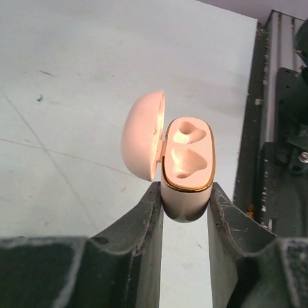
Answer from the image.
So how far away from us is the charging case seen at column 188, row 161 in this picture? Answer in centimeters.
The camera is 11.8 cm from the charging case seen at column 188, row 161.

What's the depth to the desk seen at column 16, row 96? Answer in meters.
0.353 m.

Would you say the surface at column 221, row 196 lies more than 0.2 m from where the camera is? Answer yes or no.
no

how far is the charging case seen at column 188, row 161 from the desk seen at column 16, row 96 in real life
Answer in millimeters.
That's roughly 302 mm.

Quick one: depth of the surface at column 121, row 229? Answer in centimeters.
The depth is 8.7 cm.

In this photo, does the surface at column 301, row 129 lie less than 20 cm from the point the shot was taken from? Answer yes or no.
no

